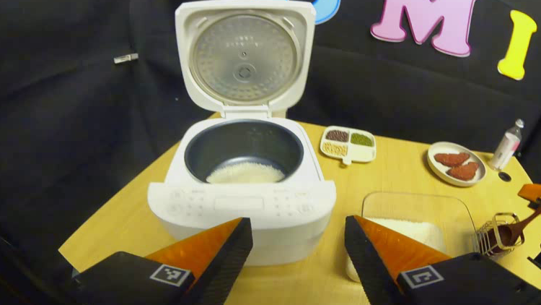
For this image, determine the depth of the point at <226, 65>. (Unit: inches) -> 15.5 in
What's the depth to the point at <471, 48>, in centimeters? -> 43.8 cm
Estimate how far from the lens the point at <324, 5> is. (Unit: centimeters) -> 54.3 cm
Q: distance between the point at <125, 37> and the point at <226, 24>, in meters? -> 0.623 m
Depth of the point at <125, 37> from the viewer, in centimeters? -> 64.1 cm
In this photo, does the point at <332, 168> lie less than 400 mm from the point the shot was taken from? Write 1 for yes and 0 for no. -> 0
